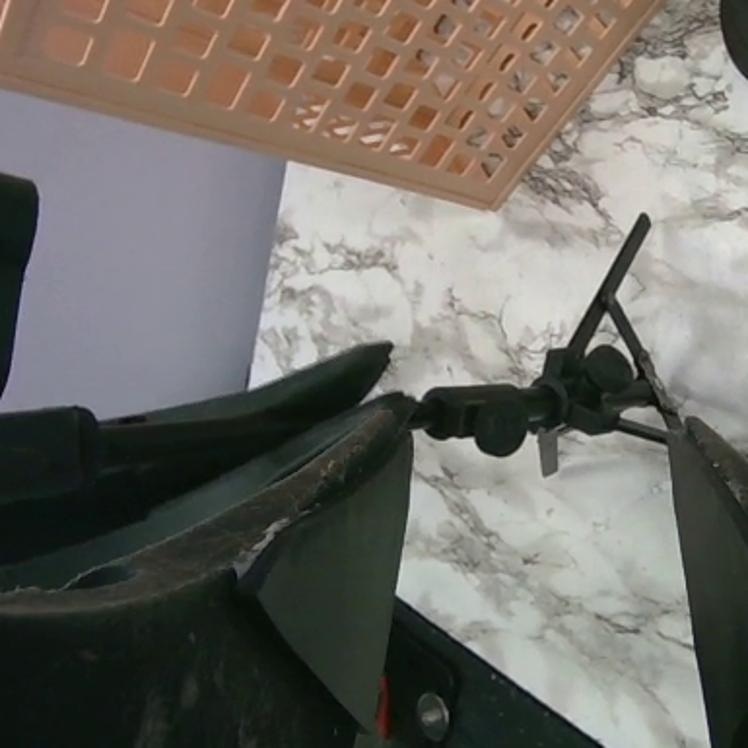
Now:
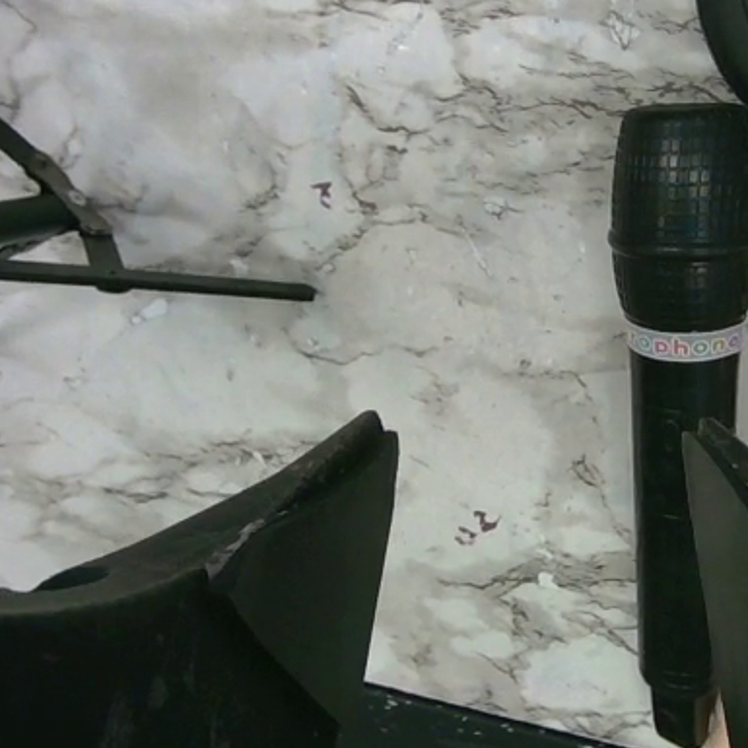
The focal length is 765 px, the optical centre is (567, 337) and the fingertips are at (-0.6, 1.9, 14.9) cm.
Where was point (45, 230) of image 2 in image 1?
[637, 402]
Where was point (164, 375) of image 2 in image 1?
[664, 537]
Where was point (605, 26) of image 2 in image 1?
out of view
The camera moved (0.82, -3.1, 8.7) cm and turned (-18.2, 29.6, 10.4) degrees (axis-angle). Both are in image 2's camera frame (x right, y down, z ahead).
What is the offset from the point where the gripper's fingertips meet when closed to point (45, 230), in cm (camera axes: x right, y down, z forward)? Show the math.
Match in image 1: (637, 402)
Lens distortion: small
Without the rotation = (637, 402) rotated by (18.2, -29.6, -10.4) degrees = (203, 170)
Disparity in x = 203 - 45 = 158 px
Pixels from centre = 203 - 567 = -364 px
Depth = (focal length * move right - pixels from centre * move ahead) / disparity = (765 * 0.82 - (-364) * 8.7) / 158 = (627.3 - (-3166.8)) / 158 = 3794.1 / 158 = 24.0 cm
Right of the camera ~ -16.6 cm
Down from the camera ~ -3.4 cm
From the fingertips = (right, down, depth) - fingertips = (-16.6, -3.4, 24.0) - (-0.6, 1.9, 14.9) = (-16.0, -5.3, 9.1) cm
Would the fingertips close on that exact spot? no
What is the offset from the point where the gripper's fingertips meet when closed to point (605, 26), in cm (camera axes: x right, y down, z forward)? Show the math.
Match in image 1: out of view, so can't triangulate
Depth ~ 23.5 cm
Right of the camera = (x - centre x) * depth / focal length = (605 - 567) * 23.5 / 765 = 1.2 cm
Down from the camera = (y - centre y) * depth / focal length = (26 - 337) * 23.5 / 765 = -9.6 cm
From the fingertips = (right, down, depth) - fingertips = (1.2, -9.6, 23.5) - (-0.6, 1.9, 14.9) = (1.8, -11.5, 8.6) cm
Would the fingertips close on that exact spot? no
